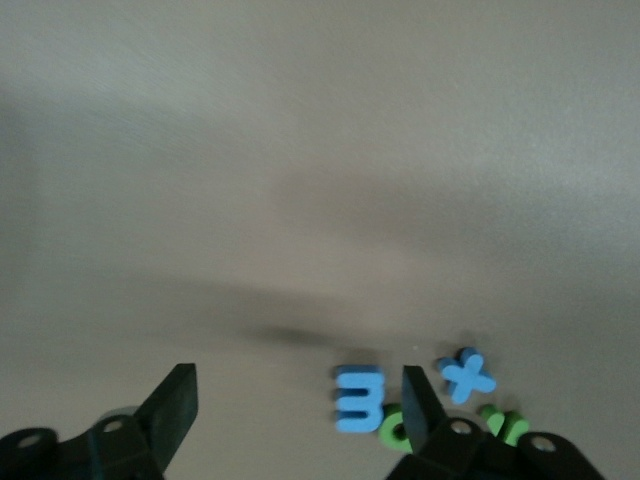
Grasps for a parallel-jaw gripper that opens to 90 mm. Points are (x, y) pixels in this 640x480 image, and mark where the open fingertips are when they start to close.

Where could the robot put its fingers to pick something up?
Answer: [[424, 387], [506, 355]]

